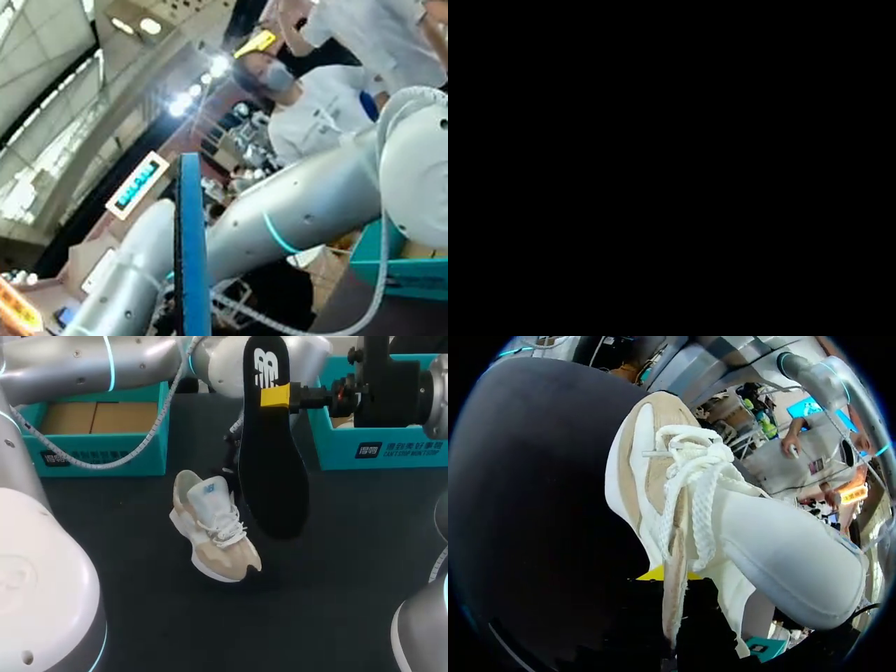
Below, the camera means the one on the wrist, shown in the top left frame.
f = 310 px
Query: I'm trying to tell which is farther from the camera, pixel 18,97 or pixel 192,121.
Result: pixel 192,121
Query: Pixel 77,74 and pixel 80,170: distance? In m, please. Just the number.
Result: 2.25
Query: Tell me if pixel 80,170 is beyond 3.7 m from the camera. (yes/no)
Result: yes
